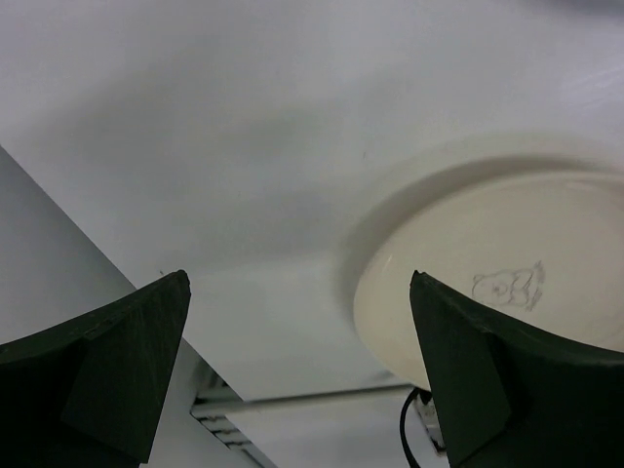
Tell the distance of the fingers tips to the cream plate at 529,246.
Measured from the fingertips, the cream plate at 529,246 is 15.7 centimetres away.
